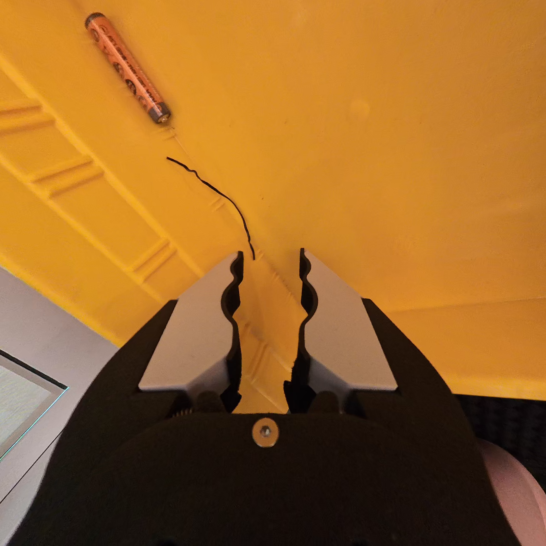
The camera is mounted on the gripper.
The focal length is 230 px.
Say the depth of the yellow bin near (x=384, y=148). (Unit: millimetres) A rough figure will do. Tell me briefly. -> The depth is 105 mm.
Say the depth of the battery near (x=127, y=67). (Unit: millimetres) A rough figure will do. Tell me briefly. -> The depth is 110 mm.
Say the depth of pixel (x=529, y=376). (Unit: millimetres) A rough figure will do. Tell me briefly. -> The depth is 108 mm.
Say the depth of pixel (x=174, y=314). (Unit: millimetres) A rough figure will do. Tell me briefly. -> The depth is 86 mm.
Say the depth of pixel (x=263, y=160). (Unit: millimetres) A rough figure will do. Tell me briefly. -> The depth is 127 mm.
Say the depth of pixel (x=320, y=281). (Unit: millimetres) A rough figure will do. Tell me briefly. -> The depth is 104 mm.
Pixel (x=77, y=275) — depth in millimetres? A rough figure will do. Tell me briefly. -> It's about 93 mm away.
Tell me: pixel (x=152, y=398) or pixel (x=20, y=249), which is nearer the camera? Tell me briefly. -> Pixel (x=152, y=398) is closest.
